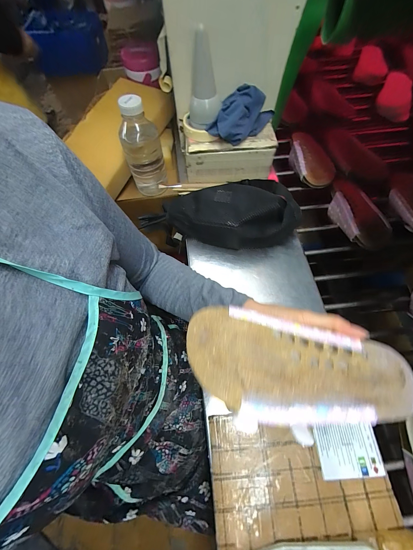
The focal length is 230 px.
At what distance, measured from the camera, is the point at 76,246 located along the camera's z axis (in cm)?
18.4

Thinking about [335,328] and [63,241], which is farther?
[335,328]

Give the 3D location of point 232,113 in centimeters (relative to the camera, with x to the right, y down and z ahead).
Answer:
(5.1, -31.5, 44.6)

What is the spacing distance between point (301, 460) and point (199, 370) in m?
0.251

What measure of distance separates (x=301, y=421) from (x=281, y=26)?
0.535m

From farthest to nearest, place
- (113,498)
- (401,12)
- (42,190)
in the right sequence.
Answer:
(401,12) → (113,498) → (42,190)

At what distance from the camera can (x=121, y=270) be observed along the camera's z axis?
0.242 meters

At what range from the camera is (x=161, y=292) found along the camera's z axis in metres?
0.344

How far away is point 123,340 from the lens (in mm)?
210

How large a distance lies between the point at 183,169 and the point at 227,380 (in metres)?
0.582

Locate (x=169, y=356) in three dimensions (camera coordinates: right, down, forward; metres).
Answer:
(-0.059, 0.131, 0.370)

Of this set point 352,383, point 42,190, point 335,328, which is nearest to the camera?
point 42,190

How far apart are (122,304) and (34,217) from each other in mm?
102

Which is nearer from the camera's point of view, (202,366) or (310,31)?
(202,366)

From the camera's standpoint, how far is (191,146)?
0.478 metres

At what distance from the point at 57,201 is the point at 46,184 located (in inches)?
0.48

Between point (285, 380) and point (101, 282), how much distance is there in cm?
18.1

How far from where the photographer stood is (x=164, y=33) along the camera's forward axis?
1.357 ft

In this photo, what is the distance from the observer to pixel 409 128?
0.689m

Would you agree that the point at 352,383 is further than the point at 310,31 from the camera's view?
No

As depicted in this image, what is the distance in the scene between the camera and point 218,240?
446 mm

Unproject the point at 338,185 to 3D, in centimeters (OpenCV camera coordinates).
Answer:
(32.1, -21.8, 55.7)

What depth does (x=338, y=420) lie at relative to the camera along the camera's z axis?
187mm
